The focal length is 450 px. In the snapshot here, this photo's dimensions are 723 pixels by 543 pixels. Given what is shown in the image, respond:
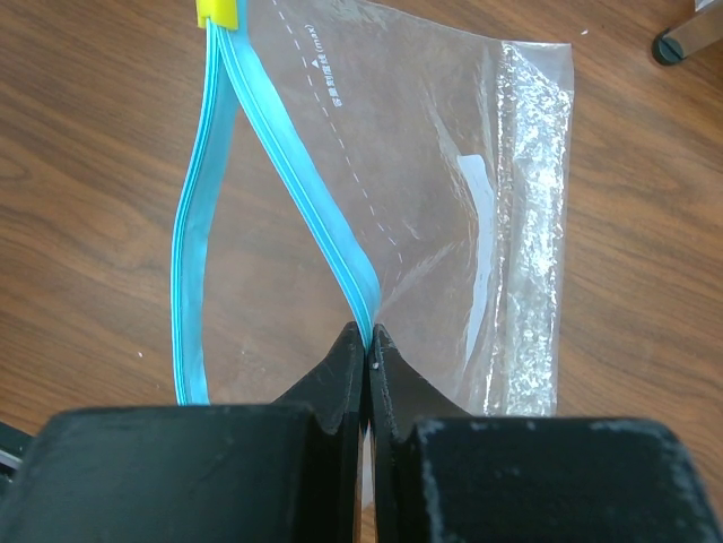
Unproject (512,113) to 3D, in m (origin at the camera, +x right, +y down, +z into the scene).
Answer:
(0.095, -0.111, 0.297)

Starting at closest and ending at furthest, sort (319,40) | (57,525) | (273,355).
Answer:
(57,525) → (319,40) → (273,355)

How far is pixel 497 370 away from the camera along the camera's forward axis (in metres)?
0.314

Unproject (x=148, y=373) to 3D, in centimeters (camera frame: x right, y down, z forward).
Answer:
(-16.4, 7.0, 32.6)

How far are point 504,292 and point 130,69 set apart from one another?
0.301 metres

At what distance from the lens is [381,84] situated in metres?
0.297

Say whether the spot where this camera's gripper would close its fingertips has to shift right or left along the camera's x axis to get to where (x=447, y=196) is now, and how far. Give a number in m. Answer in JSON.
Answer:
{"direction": "right", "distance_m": 0.055}

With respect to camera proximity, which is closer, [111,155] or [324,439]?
[324,439]

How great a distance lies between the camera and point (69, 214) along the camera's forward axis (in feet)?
1.033

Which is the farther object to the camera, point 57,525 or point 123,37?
point 123,37

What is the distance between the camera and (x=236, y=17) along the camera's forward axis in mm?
120

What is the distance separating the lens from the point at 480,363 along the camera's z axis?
1.032 feet

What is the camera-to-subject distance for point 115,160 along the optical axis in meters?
0.310

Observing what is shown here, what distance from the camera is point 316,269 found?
1.031ft

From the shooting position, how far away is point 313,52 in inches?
11.51

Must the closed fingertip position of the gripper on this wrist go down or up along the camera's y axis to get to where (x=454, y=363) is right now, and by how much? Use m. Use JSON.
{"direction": "down", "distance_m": 0.043}

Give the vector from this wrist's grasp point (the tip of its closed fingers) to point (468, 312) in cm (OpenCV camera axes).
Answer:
(7.0, 0.6, 16.4)

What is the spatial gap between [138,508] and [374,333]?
0.335 feet

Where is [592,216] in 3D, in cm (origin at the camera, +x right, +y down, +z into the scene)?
(15.3, -4.3, 30.4)

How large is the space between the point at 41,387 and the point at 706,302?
1.601 feet

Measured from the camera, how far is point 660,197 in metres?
0.302

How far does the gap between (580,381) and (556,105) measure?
0.632ft

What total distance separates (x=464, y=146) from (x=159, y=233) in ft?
0.730

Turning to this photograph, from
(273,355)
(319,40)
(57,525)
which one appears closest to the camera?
(57,525)

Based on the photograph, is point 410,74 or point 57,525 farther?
point 410,74

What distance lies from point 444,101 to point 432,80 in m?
0.016

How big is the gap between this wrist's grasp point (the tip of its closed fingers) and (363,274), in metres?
0.031
